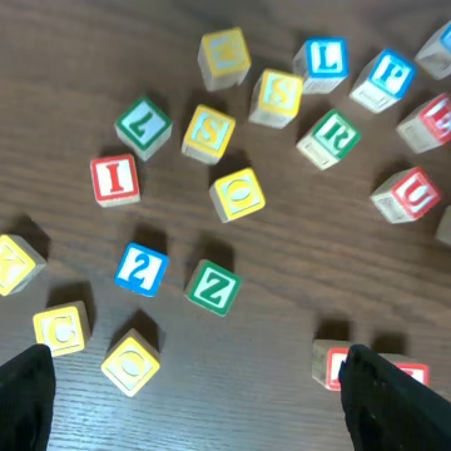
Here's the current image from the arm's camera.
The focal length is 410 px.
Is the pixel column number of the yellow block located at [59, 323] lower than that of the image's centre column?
yes

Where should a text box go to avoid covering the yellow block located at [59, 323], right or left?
right

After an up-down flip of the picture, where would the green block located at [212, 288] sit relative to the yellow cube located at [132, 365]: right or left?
right

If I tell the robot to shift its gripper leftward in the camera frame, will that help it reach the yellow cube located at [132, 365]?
yes

